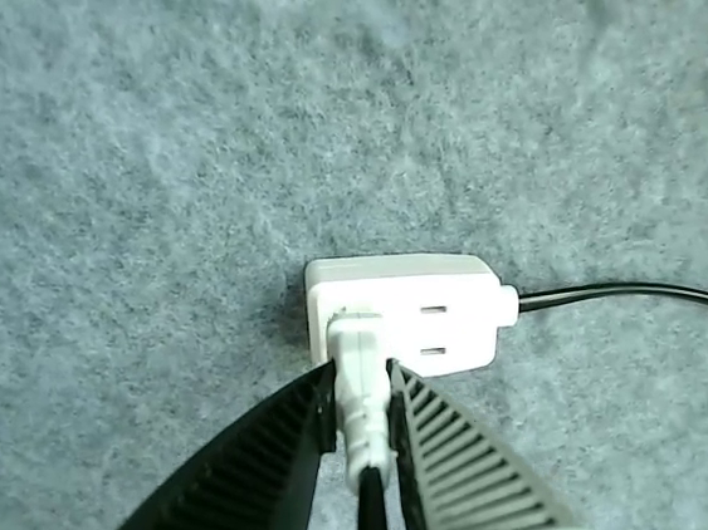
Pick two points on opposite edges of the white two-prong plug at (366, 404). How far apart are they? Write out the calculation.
Actual size ≈ 1.2 cm
Edge pixels: (336, 407), (388, 402)
Apparent size = √((388 - 336)² + (407 - 402)²) = 52 px
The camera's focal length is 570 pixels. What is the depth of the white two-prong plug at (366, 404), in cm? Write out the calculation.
Distance = focal length · actual size / apparent size = 570 · 1.2 / 52 = 13.2 cm
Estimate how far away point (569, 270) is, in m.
0.16
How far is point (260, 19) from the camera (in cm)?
12.4
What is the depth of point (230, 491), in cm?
9.1
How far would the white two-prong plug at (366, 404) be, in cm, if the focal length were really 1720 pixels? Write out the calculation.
Distance = focal length · actual size / apparent size = 1720 · 1.2 / 52 = 39.7 cm
